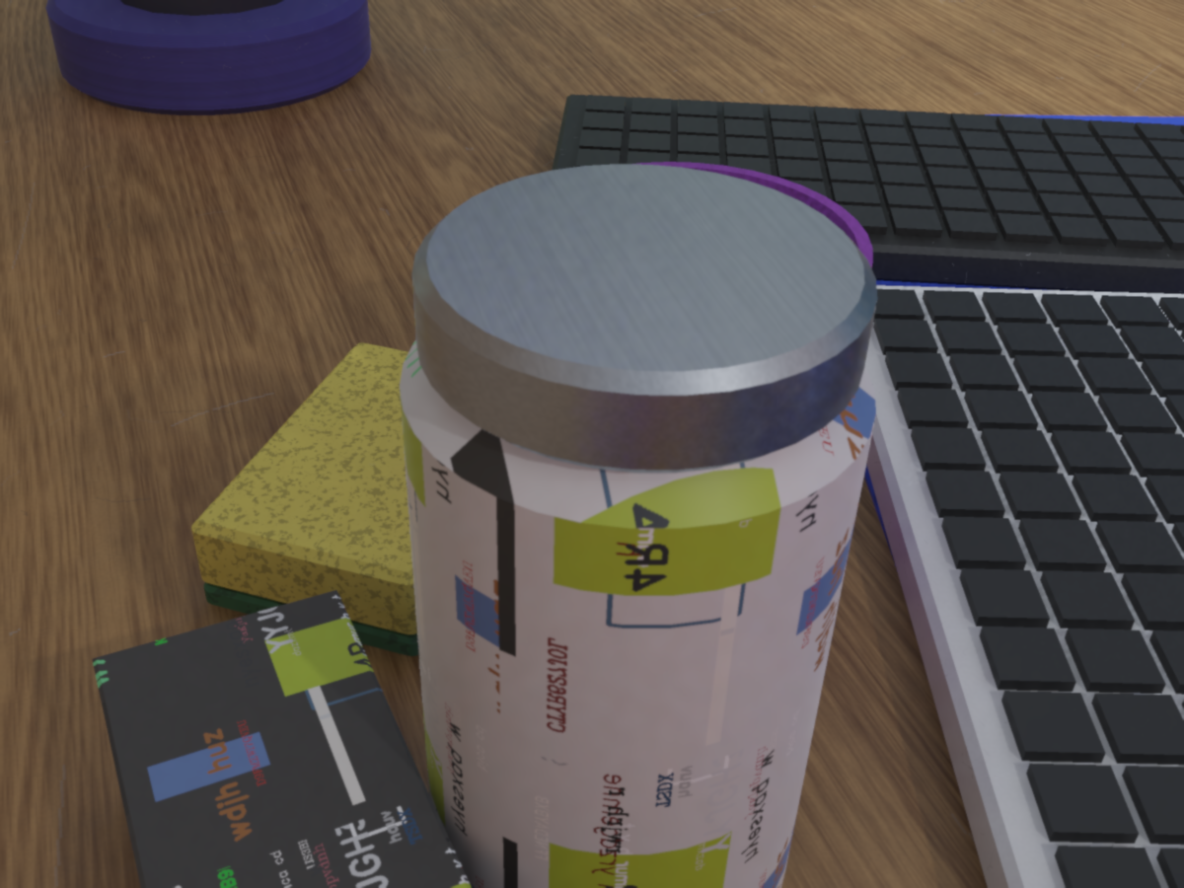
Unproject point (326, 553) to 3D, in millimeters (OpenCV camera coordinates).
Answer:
(-59, 24, 280)

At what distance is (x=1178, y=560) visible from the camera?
0.30 metres

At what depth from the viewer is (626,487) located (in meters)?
0.16

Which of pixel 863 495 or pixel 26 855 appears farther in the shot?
pixel 863 495

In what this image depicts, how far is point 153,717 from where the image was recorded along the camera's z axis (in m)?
0.22

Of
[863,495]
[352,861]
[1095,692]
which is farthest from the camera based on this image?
[863,495]

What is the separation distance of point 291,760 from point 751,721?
0.08 metres

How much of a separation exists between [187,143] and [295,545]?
298mm

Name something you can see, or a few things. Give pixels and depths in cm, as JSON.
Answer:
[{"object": "jar", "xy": [630, 519], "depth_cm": 15.5}]

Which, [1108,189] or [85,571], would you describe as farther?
[1108,189]

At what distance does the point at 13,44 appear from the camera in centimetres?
60.9

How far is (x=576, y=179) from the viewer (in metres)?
0.19

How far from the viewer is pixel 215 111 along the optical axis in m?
0.54

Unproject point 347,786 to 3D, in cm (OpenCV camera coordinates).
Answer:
(-4.1, 5.8, 21.2)

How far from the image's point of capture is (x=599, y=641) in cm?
16.7

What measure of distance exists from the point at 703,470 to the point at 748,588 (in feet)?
0.06

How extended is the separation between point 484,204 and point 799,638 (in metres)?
0.08

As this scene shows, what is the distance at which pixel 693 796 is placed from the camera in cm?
18.7
